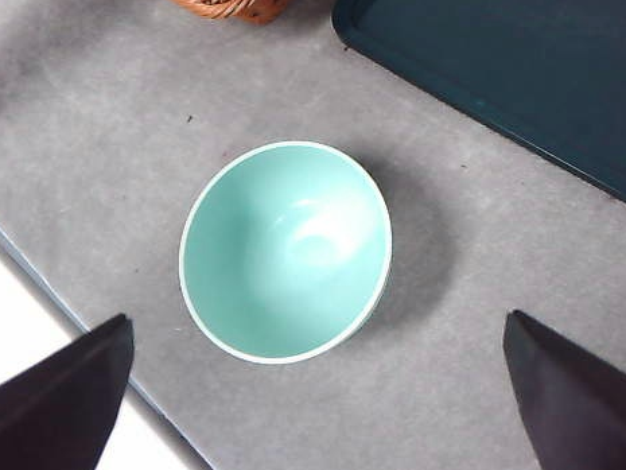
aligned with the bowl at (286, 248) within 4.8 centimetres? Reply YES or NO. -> NO.
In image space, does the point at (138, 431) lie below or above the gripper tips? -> Below.
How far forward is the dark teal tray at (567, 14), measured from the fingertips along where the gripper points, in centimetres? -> Around 27.3 centimetres.
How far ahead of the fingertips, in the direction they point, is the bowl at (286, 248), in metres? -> Around 0.231 metres.
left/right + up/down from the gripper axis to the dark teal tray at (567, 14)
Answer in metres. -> 0.148 metres right; 0.036 metres up.
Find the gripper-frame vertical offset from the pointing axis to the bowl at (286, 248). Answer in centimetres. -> 9.9 centimetres down.
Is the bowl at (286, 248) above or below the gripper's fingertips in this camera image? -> Above.
